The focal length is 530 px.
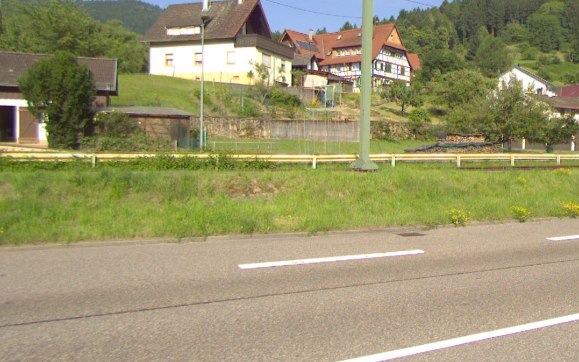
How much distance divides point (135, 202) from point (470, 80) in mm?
52768

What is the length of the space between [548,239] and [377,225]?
2973 millimetres

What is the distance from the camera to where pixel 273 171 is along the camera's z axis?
40.2ft

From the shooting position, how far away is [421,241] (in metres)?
7.84

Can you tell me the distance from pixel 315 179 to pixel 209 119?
94.6 ft

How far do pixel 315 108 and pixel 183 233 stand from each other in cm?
4055

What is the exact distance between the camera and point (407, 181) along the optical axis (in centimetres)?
1269

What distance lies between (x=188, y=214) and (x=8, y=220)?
8.27 feet

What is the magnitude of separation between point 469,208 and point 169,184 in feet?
20.9

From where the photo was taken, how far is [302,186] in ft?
37.3

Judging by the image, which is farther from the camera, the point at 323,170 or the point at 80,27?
the point at 80,27

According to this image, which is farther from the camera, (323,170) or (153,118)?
(153,118)

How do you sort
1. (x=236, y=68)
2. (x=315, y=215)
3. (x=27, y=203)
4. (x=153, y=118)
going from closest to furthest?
1. (x=27, y=203)
2. (x=315, y=215)
3. (x=153, y=118)
4. (x=236, y=68)

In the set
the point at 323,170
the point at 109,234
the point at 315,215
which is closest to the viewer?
the point at 109,234

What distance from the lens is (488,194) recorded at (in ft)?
40.2

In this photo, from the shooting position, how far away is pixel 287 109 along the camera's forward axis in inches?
1740

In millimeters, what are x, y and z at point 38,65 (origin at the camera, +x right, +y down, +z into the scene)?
(-12369, -5616, 28461)

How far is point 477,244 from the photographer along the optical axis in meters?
7.64

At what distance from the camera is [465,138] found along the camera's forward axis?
112 ft

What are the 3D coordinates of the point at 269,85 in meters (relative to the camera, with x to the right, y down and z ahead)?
(-1.83, -8.80, 51.36)

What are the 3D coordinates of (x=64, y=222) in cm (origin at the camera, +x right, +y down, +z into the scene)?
(-332, 59, 859)

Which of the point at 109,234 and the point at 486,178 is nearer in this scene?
the point at 109,234

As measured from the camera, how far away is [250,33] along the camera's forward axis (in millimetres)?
57464
